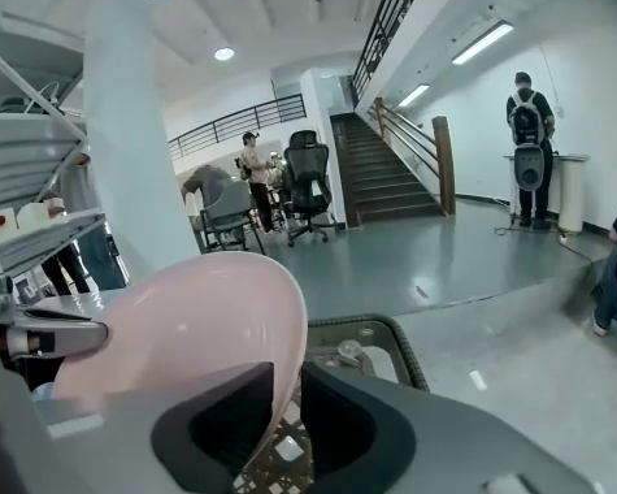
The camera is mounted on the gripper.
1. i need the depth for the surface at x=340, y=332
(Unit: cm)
27.2
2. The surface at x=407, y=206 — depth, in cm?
255.4
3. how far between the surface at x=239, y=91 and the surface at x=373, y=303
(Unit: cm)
719.2
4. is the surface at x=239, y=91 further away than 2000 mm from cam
Yes
